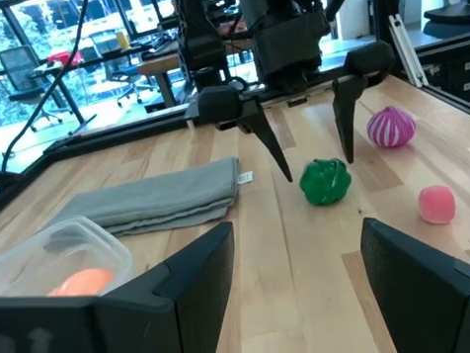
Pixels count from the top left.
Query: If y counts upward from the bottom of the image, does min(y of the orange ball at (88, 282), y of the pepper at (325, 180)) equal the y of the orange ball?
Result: Yes
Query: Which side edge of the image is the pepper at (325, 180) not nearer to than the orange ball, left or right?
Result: Left
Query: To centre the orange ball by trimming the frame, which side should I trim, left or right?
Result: Right
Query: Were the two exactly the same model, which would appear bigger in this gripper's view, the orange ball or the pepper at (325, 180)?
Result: The orange ball
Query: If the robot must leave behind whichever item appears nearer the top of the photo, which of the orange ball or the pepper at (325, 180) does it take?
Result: The orange ball
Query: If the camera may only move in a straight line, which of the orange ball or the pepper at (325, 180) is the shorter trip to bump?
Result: The orange ball
